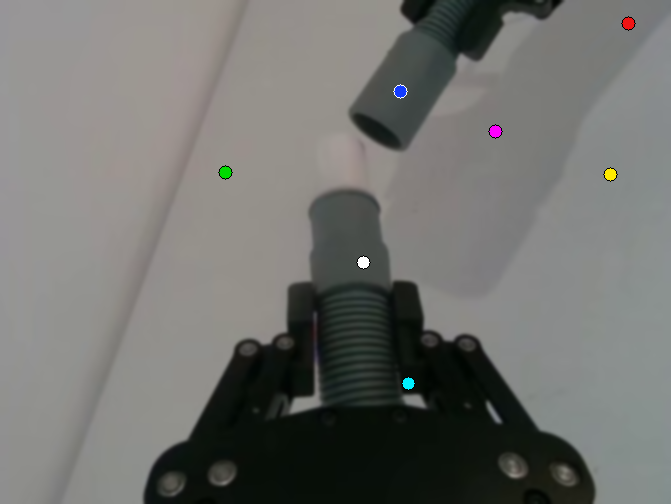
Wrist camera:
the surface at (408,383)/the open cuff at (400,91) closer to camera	the surface at (408,383)
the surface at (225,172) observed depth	343 mm
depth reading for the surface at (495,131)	270 mm
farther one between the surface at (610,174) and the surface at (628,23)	the surface at (628,23)
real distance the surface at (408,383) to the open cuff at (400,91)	97 mm
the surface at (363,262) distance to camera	144 mm
